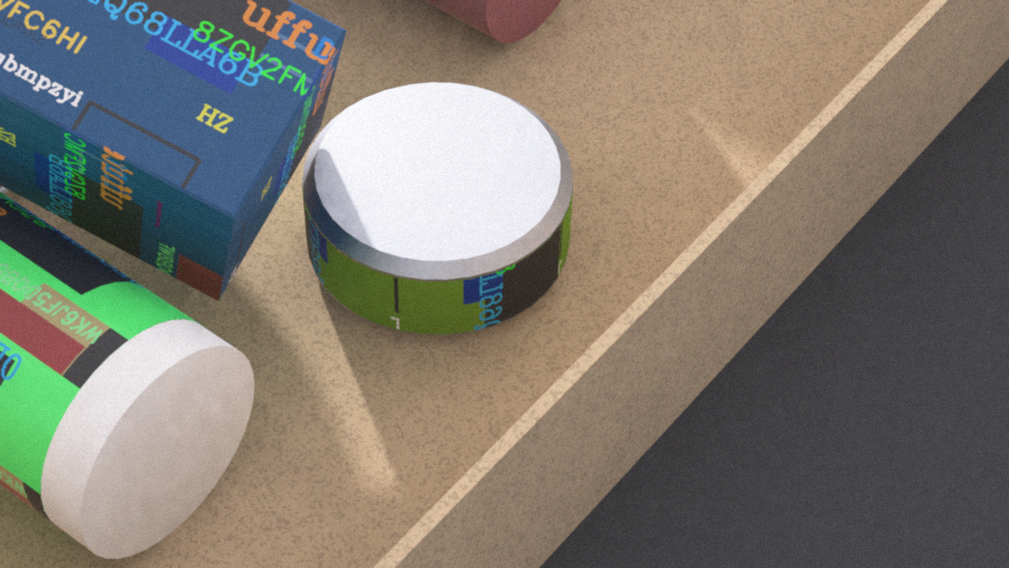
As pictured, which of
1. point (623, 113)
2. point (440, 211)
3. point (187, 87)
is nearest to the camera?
point (187, 87)

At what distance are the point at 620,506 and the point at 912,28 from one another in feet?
0.57

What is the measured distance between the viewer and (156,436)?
578mm

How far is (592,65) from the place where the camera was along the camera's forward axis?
2.440ft

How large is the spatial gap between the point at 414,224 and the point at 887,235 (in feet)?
0.53

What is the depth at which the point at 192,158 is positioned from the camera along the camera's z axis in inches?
22.91

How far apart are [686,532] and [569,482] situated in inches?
1.79

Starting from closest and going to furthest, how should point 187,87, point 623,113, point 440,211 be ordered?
point 187,87 → point 440,211 → point 623,113

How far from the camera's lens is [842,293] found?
2.234 feet

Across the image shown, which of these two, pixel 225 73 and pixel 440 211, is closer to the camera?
pixel 225 73

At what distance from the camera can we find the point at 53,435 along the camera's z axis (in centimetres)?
56.5

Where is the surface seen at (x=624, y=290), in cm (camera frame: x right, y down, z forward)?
(3.8, 0.2, 67.6)

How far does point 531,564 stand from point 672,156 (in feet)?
0.57

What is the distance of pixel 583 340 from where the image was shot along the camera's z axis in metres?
0.66

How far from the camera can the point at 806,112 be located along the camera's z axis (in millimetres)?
730

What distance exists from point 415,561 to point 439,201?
0.506 feet

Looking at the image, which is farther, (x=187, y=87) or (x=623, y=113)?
(x=623, y=113)

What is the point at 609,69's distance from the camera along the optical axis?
74.2 centimetres

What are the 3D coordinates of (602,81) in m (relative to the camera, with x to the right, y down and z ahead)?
(0.034, -0.071, 0.738)

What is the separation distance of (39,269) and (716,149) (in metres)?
0.24

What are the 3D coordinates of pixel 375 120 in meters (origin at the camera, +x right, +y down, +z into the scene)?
(-0.041, -0.052, 0.675)

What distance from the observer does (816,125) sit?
2.048 ft
